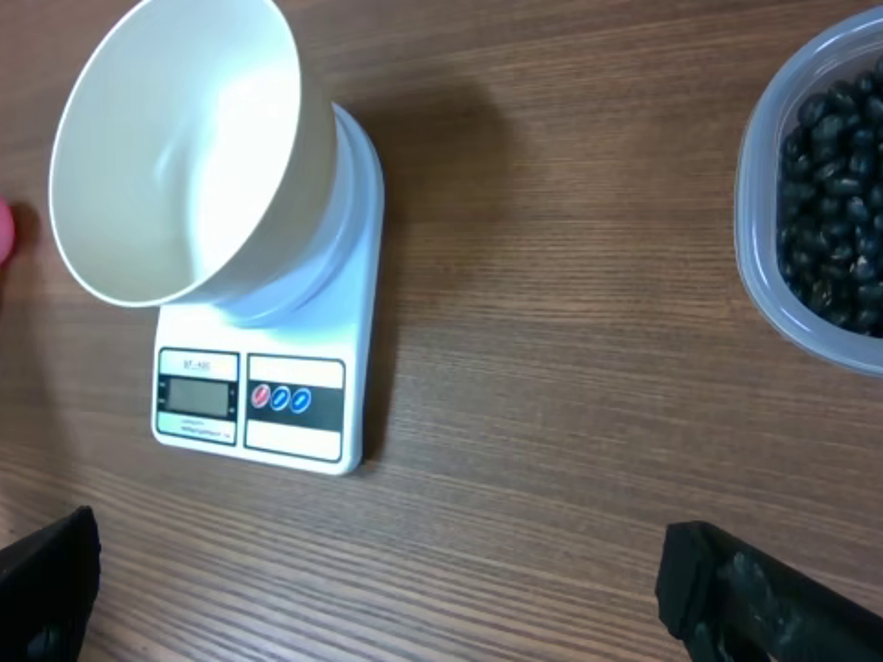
Input: Keeping the camera still, which direction would the display have to move to be centred left-to-right in the image? Answer left or right. Answer in JSON.
Output: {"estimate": "right"}
Input: Is a 10 centimeters forward movement of the gripper going to undershoot the scale located at (x=258, y=352) with the fingertips? Answer in JSON.
Output: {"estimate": true}
Input: Tell me if the gripper is on the right or left side of the scale located at (x=258, y=352) as shown in the photo. Answer in JSON.
Output: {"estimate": "right"}
Input: Will moving the gripper forward by 60 centimeters overshoot the display at the fingertips? Answer in JSON.
Output: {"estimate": true}
